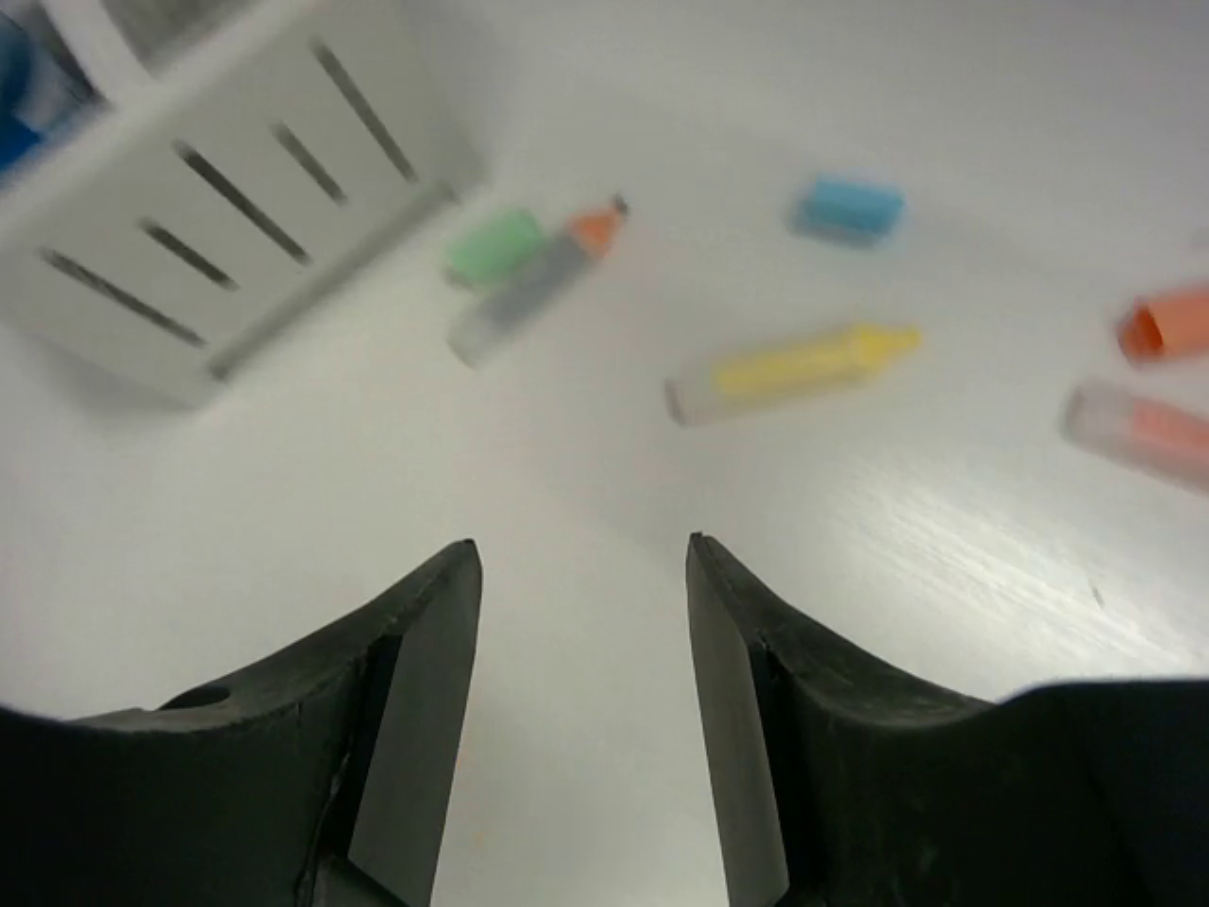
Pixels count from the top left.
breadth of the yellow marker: 0.021 m
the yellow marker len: 0.108 m
